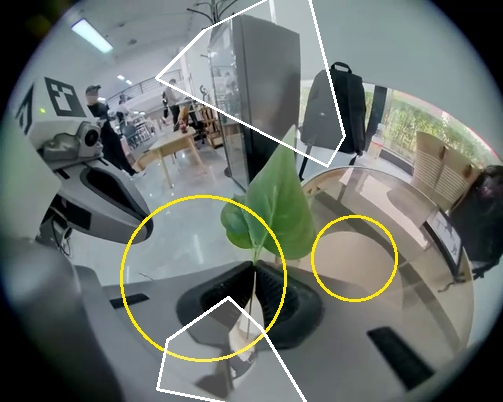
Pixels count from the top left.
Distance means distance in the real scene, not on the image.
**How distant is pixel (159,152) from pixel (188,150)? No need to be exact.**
~154cm.

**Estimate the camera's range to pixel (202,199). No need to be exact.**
~103cm.

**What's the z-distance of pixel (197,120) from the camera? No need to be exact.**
~236cm.

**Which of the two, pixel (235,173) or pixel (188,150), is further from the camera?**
Pixel (188,150).

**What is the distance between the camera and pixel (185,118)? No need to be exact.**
~170cm.

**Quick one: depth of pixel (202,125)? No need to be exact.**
~238cm.

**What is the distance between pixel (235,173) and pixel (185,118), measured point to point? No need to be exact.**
~179cm.

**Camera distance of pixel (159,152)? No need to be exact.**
~98cm.

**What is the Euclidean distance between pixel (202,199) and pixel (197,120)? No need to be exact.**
~249cm.

